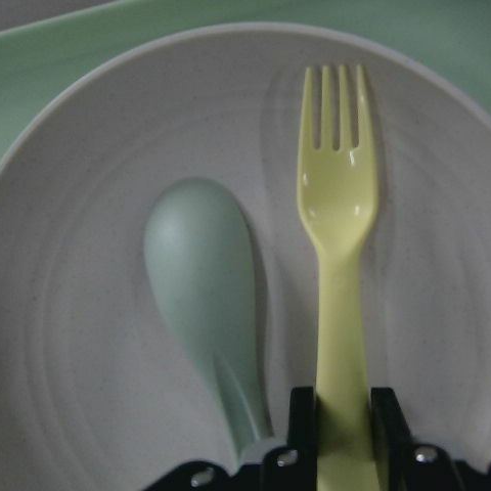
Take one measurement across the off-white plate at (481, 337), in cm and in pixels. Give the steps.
Real size ≈ 12.4 cm
Edge pixels: (270, 25), (286, 409)
Size in the image = √((286 − 270)² + (409 − 25)²) = 384 px
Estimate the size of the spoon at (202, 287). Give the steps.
Real size ≈ 8.0 cm
Edge pixels: (187, 179), (220, 411)
Size in the image = √((220 − 187)² + (411 − 179)²) = 234 px
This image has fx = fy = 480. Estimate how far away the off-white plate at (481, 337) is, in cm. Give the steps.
Depth = focal length × real size / size in the image = 480 × 12.4 / 384 = 15.5 cm
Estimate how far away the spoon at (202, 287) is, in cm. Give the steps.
Depth = focal length × real size / size in the image = 480 × 8.0 / 234 = 16.4 cm
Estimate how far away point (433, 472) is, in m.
0.106
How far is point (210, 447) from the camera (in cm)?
16.7
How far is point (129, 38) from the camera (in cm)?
17.3
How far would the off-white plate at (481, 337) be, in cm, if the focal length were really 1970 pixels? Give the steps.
Depth = focal length × real size / size in the image = 1970 × 12.4 / 384 = 63.6 cm
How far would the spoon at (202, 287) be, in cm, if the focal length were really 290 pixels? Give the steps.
Depth = focal length × real size / size in the image = 290 × 8.0 / 234 = 9.9 cm
